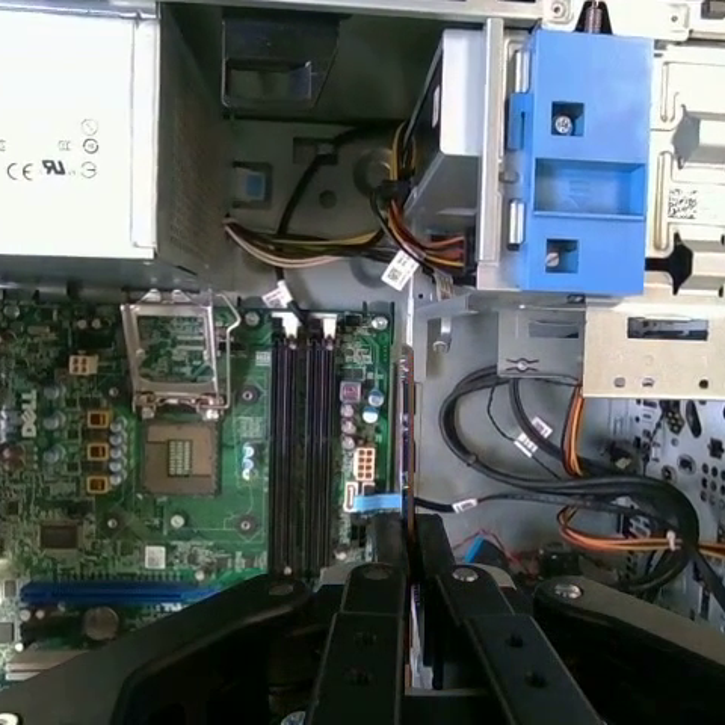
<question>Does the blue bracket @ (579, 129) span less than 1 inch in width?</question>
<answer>no</answer>
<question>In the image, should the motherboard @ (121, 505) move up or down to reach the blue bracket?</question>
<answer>up</answer>
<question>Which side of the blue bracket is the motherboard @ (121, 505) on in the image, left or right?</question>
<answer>left</answer>
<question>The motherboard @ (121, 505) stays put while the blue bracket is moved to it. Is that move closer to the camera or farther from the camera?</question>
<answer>farther</answer>
